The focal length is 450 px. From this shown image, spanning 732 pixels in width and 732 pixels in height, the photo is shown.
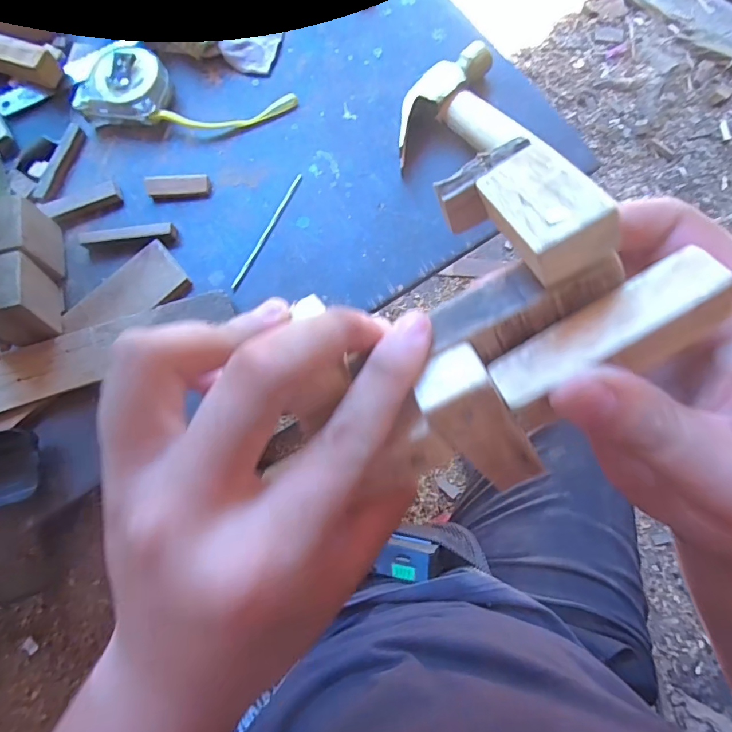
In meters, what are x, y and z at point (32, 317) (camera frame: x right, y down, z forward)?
(-0.239, -0.035, 0.324)

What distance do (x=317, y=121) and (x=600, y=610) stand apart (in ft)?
1.714

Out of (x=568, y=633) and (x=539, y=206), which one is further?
(x=568, y=633)

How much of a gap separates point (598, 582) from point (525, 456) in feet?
1.236

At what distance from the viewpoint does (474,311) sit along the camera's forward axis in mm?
143

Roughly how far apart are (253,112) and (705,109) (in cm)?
141.7

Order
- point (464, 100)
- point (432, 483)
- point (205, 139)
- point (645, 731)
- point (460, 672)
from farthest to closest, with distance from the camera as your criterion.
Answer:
point (432, 483)
point (205, 139)
point (464, 100)
point (460, 672)
point (645, 731)

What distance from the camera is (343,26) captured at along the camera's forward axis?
1.369 feet

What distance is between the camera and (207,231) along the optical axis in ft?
1.250

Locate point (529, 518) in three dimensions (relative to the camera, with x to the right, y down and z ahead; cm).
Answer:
(17.6, 16.5, 48.8)

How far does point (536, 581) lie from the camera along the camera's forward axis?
0.448 metres

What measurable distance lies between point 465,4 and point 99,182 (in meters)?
1.519

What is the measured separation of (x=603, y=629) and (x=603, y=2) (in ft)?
5.396

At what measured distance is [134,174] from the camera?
39.6cm

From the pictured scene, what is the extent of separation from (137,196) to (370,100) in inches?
8.66

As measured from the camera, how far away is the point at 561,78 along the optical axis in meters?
1.278

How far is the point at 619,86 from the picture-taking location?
1.254 m

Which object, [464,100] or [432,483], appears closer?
[464,100]

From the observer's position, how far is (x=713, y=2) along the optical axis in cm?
129.0

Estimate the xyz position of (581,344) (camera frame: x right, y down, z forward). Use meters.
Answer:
(0.062, -0.006, 0.131)

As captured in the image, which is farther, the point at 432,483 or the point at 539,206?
the point at 432,483

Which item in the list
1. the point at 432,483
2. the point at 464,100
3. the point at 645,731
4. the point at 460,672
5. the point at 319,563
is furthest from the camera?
the point at 432,483

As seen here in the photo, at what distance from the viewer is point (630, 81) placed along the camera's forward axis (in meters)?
1.250
